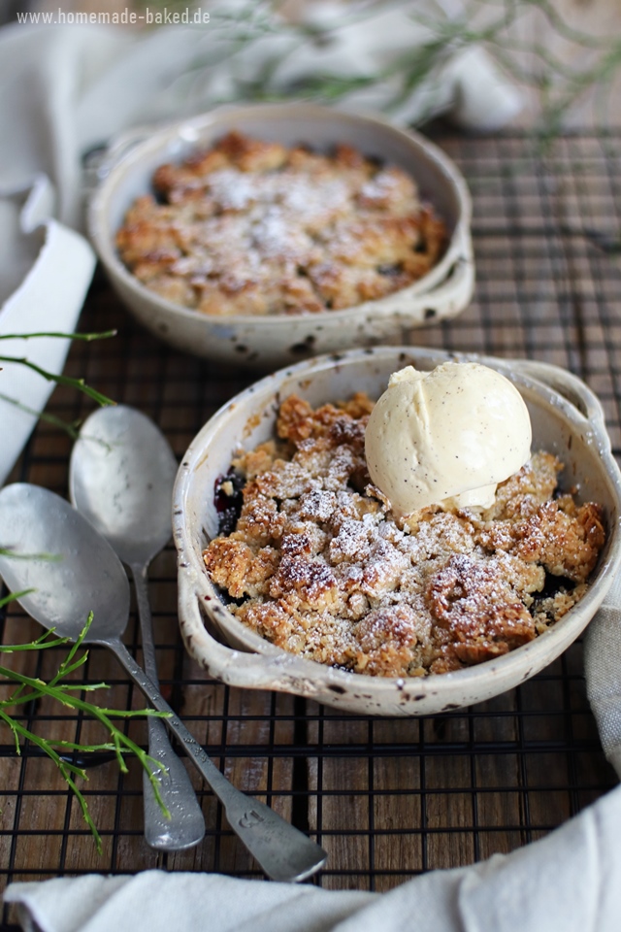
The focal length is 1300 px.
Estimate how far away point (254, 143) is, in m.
0.556
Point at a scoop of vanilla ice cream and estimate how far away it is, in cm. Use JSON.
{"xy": [445, 436], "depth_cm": 39.8}
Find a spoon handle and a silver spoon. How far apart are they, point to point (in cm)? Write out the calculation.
Spoon handle: pixel (162, 752), depth ≈ 39.7 cm
Silver spoon: pixel (139, 533), depth ≈ 45.4 cm
Offset across the image ≈ 6.5 cm
Depth offset = 45.4 - 39.7 = 5.7 cm
Distance = √(offset across the image² + depth offset²) = √(6.5² + 5.7²) = 8.6 cm
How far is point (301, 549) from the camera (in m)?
0.405
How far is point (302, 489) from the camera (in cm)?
42.4
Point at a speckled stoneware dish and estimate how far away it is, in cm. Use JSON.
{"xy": [286, 328], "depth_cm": 46.9}
